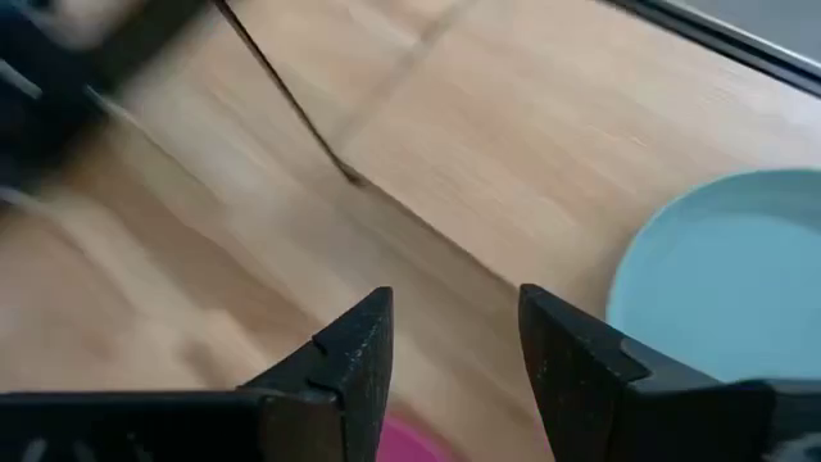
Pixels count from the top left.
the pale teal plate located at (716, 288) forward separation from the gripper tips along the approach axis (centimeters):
8.9
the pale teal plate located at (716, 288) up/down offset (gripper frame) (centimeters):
down by 4.3
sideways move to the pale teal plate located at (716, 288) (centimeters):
right by 13.9
